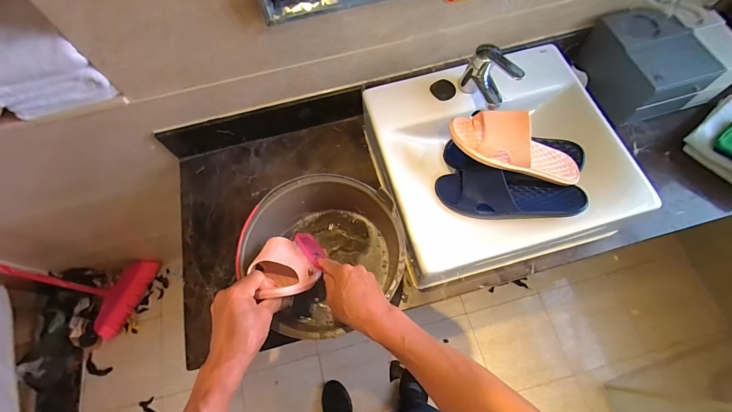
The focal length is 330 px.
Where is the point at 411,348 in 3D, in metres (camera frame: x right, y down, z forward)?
(0.056, 0.175, 0.412)

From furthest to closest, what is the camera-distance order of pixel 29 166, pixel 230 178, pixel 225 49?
pixel 29 166
pixel 230 178
pixel 225 49

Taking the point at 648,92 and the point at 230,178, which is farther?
the point at 230,178

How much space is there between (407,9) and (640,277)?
1.314m

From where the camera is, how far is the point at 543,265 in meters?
0.702

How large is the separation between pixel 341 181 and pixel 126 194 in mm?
1233

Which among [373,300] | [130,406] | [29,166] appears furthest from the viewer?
[130,406]

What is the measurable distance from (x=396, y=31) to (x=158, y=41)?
43.9cm

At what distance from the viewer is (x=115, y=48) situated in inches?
22.58

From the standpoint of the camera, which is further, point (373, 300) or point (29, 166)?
point (29, 166)

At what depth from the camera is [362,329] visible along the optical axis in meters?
0.437

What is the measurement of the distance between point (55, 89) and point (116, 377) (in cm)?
126.6

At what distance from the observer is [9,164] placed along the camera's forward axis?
1080 mm

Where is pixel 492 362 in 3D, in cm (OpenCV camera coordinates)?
(46.4, 57.7, 122.8)

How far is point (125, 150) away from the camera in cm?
132.4

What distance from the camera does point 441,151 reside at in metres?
0.742

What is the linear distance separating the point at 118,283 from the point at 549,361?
175.8 cm

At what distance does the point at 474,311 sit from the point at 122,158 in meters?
1.517

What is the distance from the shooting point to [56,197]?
1.233m

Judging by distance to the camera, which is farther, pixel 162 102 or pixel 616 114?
pixel 162 102

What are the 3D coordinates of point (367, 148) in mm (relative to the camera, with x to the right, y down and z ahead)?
(4, -142, 827)

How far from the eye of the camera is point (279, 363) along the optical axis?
127.5 cm

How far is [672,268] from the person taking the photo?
1.166 m
